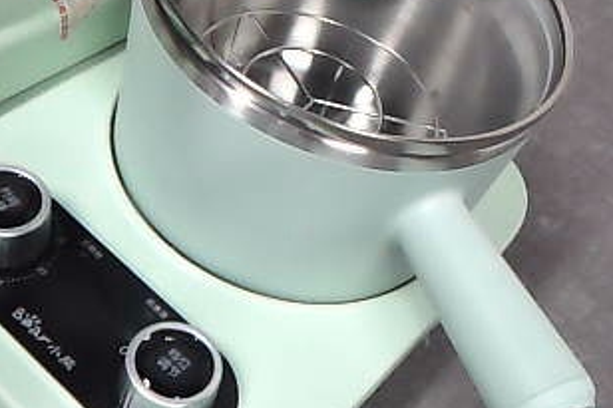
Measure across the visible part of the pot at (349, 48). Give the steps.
Physical size ≈ 15.0 cm
Opposite edges: (120, 171), (523, 142)
Size in the image = √((523 − 120)² + (171 − 142)²) = 404 px
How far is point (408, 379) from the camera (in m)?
0.41
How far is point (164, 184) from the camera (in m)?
0.33
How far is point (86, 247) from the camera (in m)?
0.34
